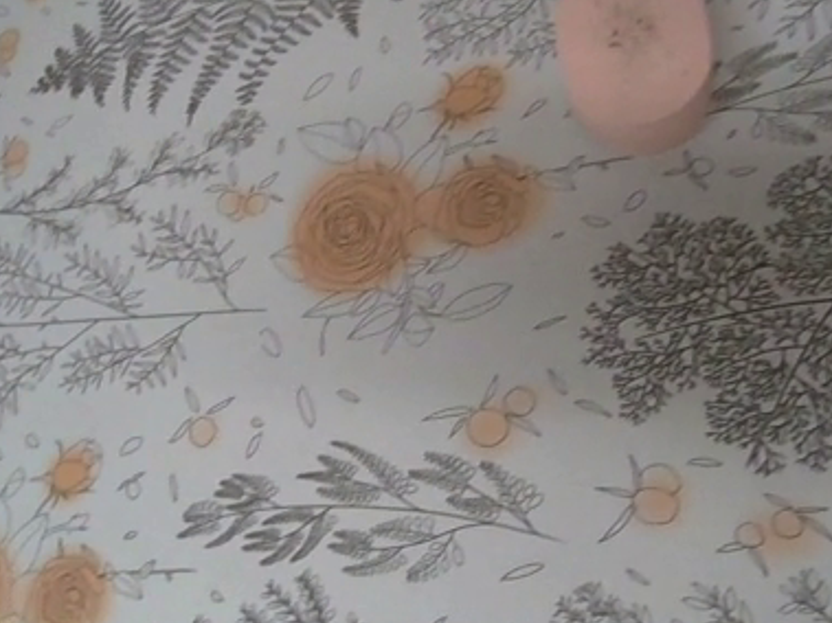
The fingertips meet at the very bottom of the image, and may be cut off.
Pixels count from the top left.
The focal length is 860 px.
Q: in the gripper's own frame, how should the end effector translate to align with the pink case at (635, 44)?
[A] 58 mm left, then 36 mm down
[B] 58 mm left, then 36 mm up
[C] 58 mm right, then 36 mm up
[D] 58 mm right, then 36 mm down
Answer: C
